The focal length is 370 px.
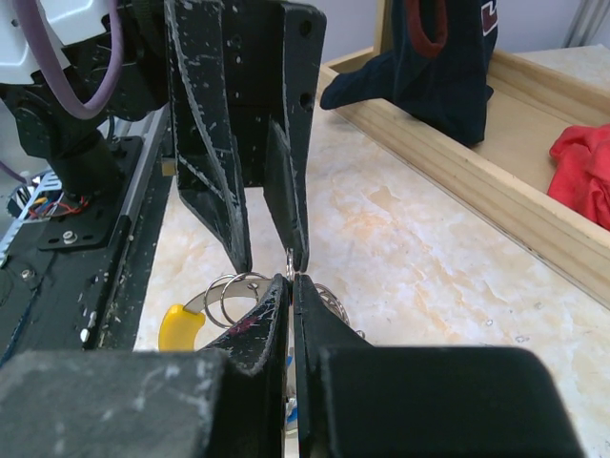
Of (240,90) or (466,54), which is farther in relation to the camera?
(466,54)

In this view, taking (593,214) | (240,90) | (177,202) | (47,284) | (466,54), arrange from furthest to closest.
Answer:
(177,202) → (466,54) → (47,284) → (593,214) → (240,90)

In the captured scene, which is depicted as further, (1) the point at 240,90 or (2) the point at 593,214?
(2) the point at 593,214

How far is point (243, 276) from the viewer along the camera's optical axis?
163 mm

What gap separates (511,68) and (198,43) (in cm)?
51.0

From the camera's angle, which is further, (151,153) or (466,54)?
(151,153)

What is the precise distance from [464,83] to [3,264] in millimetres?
508

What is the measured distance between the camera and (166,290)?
34.3 centimetres

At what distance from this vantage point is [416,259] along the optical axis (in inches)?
13.74

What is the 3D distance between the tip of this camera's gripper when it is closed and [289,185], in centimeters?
5.0

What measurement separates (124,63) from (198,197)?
12.8cm

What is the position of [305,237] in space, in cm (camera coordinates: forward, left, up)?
(17.1, 0.0, -0.2)

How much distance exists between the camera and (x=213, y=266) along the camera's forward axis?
35.9 cm

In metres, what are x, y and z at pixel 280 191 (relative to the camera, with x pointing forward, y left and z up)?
(0.187, 0.012, 0.020)

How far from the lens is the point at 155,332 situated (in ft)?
1.030

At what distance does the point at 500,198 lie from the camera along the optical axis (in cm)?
34.6

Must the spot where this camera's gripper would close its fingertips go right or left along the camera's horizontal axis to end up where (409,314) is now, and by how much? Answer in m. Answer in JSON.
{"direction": "right", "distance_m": 0.091}

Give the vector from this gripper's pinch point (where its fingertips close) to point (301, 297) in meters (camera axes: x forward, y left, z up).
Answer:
(-0.034, -0.003, 0.000)

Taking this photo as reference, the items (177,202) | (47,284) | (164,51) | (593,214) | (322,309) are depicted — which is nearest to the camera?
(322,309)

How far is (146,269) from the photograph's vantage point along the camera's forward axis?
0.381m

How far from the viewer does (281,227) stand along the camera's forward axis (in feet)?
0.625

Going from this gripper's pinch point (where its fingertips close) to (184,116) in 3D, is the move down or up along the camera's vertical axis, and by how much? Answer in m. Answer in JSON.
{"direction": "up", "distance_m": 0.077}

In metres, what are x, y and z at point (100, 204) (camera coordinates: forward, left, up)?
(0.414, 0.228, 0.031)

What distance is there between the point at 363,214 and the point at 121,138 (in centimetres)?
35.0

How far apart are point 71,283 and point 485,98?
18.76 inches

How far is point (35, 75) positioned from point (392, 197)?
34.9cm

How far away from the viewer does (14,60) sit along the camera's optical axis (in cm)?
30.2
